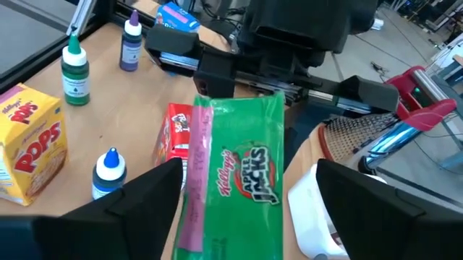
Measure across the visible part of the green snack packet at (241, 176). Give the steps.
Actual size ≈ 3.5 cm
Edge pixels: (187, 176), (282, 177)
Size in pixels = √((282 - 187)² + (177 - 176)²) = 95 px
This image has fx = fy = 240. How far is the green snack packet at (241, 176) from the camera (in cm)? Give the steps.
Distance = focal length · actual size / size in pixels = 240 · 3.5 / 95 = 8.8 cm
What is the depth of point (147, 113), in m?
0.427
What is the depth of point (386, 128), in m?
0.467
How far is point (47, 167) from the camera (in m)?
0.275
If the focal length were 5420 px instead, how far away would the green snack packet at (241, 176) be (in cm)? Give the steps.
Distance = focal length · actual size / size in pixels = 5420 · 3.5 / 95 = 199.7 cm
